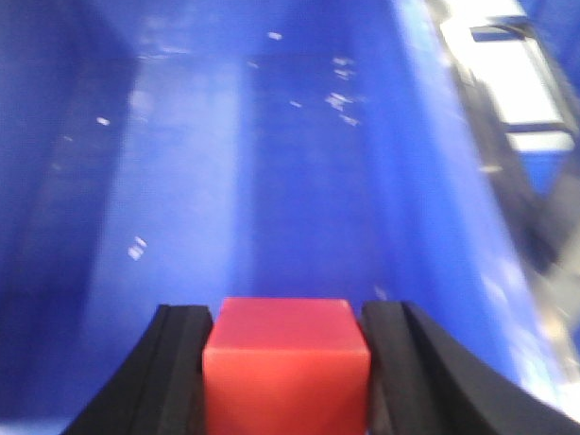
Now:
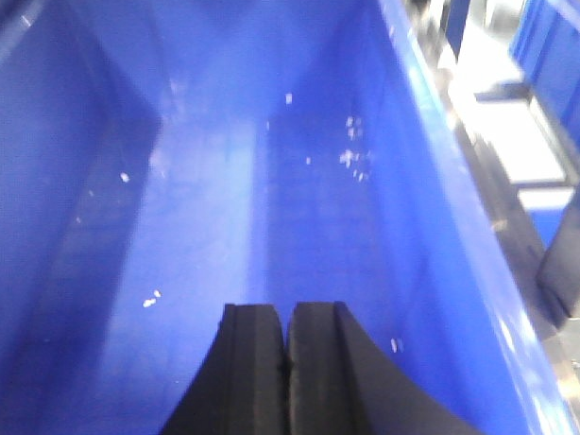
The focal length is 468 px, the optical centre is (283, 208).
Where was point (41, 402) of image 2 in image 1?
[26, 354]
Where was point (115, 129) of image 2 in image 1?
[91, 69]
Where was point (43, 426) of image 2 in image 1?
[30, 377]
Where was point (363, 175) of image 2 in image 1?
[355, 119]
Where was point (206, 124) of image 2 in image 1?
[188, 64]
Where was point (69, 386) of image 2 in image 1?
[54, 337]
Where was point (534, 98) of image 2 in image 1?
[533, 36]
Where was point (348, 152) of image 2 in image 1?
[335, 95]
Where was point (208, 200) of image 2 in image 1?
[191, 146]
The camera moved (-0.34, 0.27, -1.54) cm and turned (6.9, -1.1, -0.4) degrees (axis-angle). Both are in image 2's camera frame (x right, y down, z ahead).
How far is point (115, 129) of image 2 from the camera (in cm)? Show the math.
Same point in image 1: (91, 69)
Lens distortion: small
With the camera's turn undone = (91, 69) rotated by (-6.9, 1.1, 0.4) degrees = (107, 128)
Disparity in x = 107 − 115 = -8 px, too small to triangulate
Depth by eye ≈ 58.5 cm
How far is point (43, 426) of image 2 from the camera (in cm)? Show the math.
Same point in image 1: (30, 377)
Lens distortion: small
With the camera's turn undone = (30, 377) rotated by (-6.9, 1.1, 0.4) degrees = (27, 440)
Disparity in x = 27 − 43 = -16 px
Pixels from centre = 27 − 283 = -256 px
Depth = (focal length × move right − pixels from centre × move ahead) / disparity = (468 × (-0.34) − (-256) × (-1.54)) / (-16) = (-159.12 − 394.24) / (-16) = -553.36 / (-16) = 34.6 cm
